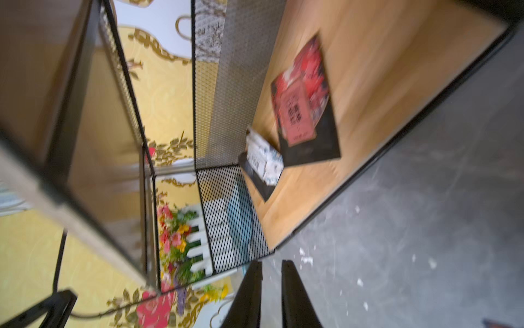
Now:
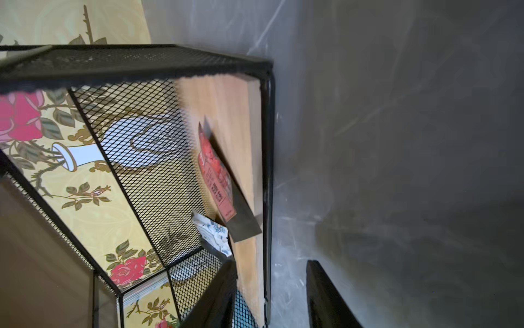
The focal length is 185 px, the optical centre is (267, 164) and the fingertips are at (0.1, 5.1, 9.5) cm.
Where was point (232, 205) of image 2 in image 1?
[313, 127]
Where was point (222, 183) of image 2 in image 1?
[311, 104]
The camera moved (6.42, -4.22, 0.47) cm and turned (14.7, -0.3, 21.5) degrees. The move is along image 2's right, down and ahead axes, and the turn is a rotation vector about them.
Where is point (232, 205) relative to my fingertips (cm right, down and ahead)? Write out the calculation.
Match in image 1: (313, 127)
Lens distortion: small
Without the rotation = (313, 127) rotated by (-14.7, 0.3, -21.5) degrees = (305, 160)
Disparity in x = 305 - 232 = 73 px
Pixels from centre = 305 - 267 = 38 px
Depth = (focal length * move right - pixels from centre * move ahead) / disparity = (185 * 6.42 - 38 * 0.47) / 73 = (1187.7 - 17.86) / 73 = 1169.84 / 73 = 16.0 cm
Right of the camera ≈ -3.0 cm
Down from the camera ≈ 3.3 cm
Offset = (right, down, depth) - fingertips = (-3.0, 3.3, 16.0) - (0.1, 5.1, 9.5) = (-3.1, -1.8, 6.5) cm
If I closed now, would that point be between the fingertips? no
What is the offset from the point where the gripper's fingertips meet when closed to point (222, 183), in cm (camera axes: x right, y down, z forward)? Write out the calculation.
Match in image 1: (311, 104)
Lens distortion: small
Without the rotation = (311, 104) rotated by (-14.7, 0.3, -21.5) degrees = (294, 141)
Disparity in x = 294 - 222 = 72 px
Pixels from centre = 294 - 267 = 27 px
Depth = (focal length * move right - pixels from centre * move ahead) / disparity = (185 * 6.42 - 27 * 0.47) / 72 = (1187.7 - 12.69) / 72 = 1175.01 / 72 = 16.3 cm
Right of the camera = (x - centre x) * depth / focal length = (222 - 267) * 16.3 / 185 = -4.0 cm
Down from the camera = (y - centre y) * depth / focal length = (183 - 164) * 16.3 / 185 = 1.7 cm
Offset = (right, down, depth) - fingertips = (-4.0, 1.7, 16.3) - (0.1, 5.1, 9.5) = (-4.1, -3.4, 6.8) cm
If I closed now, would that point be between the fingertips? no
